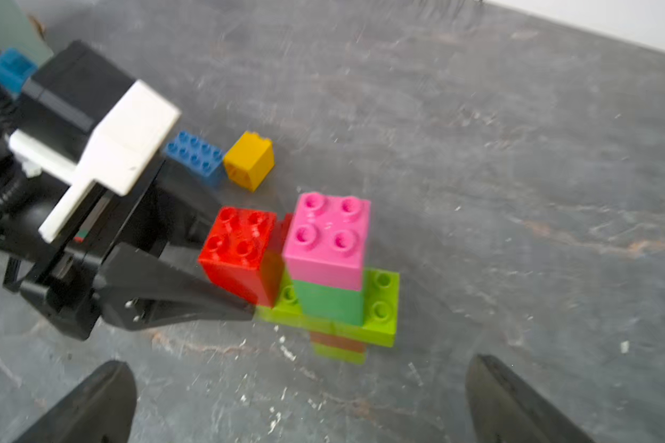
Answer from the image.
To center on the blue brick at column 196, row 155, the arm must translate left.
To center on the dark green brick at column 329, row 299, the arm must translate right.
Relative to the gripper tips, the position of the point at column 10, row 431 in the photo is lower.
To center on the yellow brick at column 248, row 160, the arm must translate left.
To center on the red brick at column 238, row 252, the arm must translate left.
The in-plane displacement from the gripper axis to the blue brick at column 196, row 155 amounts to 4 inches to the left and 2 inches down.
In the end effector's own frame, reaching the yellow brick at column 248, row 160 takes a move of 2 inches to the left, 2 inches down and 10 inches forward.
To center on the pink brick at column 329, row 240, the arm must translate right.
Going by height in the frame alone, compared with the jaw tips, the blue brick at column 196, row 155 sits higher.
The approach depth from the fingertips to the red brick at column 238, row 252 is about 3 inches.
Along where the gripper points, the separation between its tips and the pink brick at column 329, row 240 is 2 inches.
